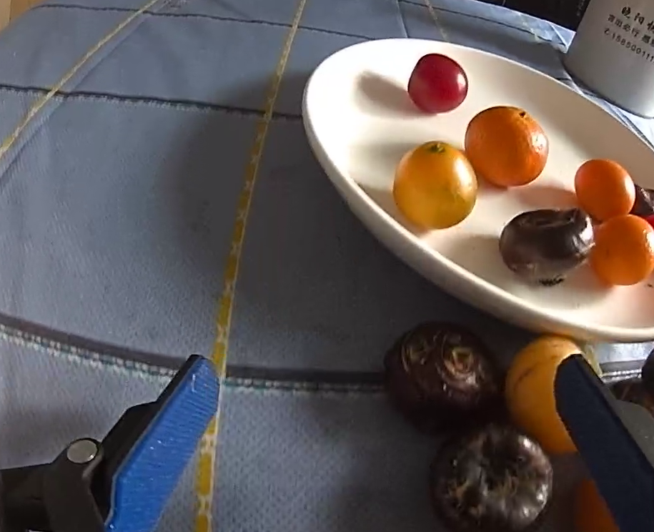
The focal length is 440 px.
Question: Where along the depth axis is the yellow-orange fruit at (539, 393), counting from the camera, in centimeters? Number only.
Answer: 12.4

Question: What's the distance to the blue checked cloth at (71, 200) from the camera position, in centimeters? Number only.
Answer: 18.7

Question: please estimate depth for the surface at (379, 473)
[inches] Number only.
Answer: 5.2

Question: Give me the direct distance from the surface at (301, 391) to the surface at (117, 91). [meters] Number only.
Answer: 0.228

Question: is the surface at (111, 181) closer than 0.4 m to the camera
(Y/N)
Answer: Y

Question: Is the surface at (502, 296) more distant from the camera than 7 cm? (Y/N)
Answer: Y

